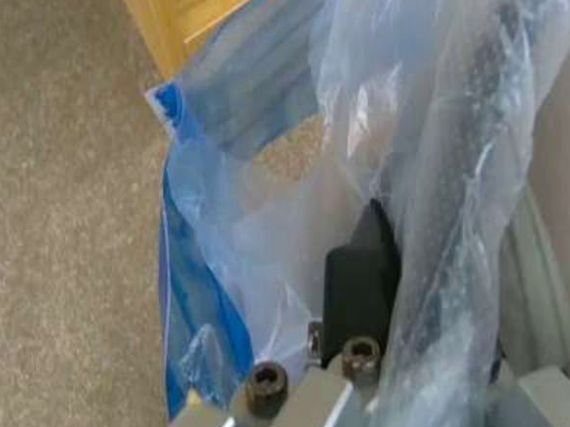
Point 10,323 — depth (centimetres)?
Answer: The camera is 43.2 centimetres from point 10,323.
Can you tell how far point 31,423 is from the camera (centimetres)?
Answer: 40.9 centimetres, roughly.
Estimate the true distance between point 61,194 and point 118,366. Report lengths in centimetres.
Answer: About 13.4 centimetres, straight-line.
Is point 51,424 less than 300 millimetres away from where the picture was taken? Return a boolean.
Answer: False
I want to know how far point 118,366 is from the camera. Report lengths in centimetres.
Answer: Maybe 41.9 centimetres.
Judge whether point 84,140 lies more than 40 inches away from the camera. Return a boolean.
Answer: False
